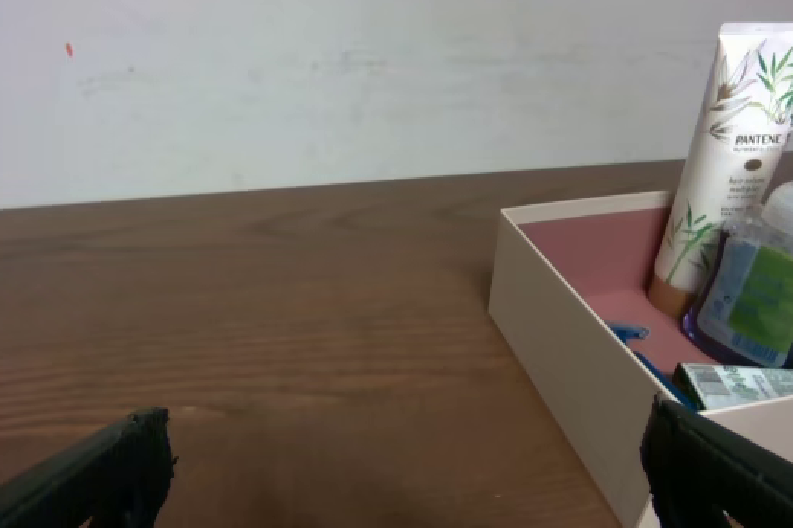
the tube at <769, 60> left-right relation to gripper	right
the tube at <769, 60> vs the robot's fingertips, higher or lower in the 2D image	higher
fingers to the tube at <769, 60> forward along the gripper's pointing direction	9.8 in
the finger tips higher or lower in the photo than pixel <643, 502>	higher
